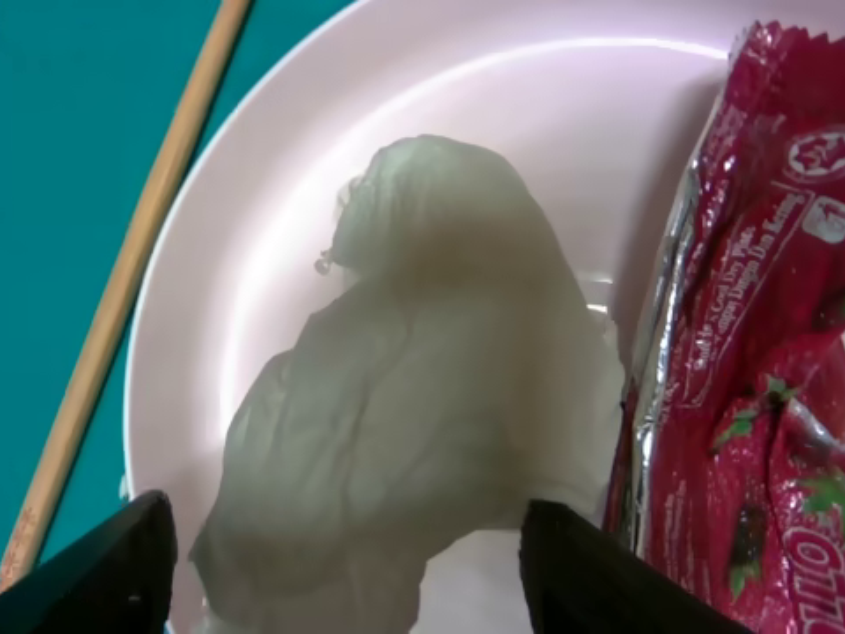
What's the left-right and up-down distance between where the gripper is pointing and the pale pink-white plate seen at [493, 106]?
right 2.9cm and up 6.2cm
What distance lies between the pale crumpled leaf-like scrap and the tips of the gripper?
3.3cm
How far from the camera would you say the pale pink-white plate is?
11.1cm
